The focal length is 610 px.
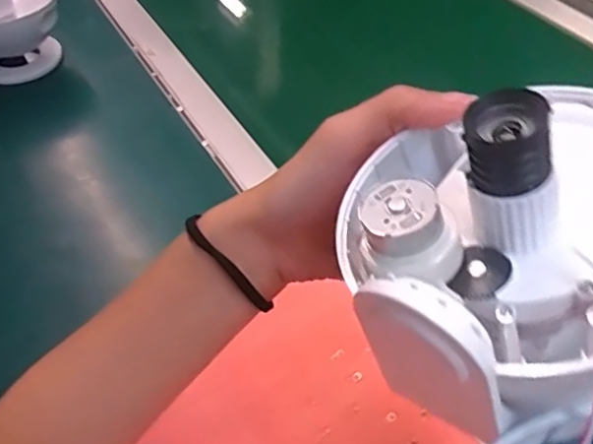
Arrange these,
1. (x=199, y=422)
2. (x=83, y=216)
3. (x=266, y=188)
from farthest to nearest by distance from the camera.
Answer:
1. (x=83, y=216)
2. (x=199, y=422)
3. (x=266, y=188)

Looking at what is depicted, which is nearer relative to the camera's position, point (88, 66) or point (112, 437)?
point (112, 437)

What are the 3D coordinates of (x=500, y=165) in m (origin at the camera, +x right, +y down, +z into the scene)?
(0.059, -0.016, 0.179)

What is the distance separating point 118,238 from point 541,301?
14.92 inches

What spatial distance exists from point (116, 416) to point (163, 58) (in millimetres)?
589

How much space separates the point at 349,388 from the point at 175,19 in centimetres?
69.3

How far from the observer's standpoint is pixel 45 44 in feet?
2.173

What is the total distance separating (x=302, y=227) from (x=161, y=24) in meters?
0.740

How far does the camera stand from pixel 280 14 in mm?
1427

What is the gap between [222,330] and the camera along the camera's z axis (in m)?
0.296

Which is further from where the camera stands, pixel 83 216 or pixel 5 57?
pixel 5 57

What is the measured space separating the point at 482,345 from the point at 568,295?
40 mm

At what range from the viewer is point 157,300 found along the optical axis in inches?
11.33

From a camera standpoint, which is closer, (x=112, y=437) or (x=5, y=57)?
(x=112, y=437)

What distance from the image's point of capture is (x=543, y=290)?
18.8cm

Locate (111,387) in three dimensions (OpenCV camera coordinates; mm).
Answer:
(-88, 78, 289)

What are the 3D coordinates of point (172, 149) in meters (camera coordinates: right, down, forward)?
(-0.119, -0.070, 0.587)

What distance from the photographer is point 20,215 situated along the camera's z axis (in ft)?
1.739

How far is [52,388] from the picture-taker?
0.968 feet

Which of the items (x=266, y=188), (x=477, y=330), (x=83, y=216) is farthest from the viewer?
(x=83, y=216)

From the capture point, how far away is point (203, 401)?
376 millimetres

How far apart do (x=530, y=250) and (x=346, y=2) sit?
133.1 cm

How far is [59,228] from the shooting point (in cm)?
50.0
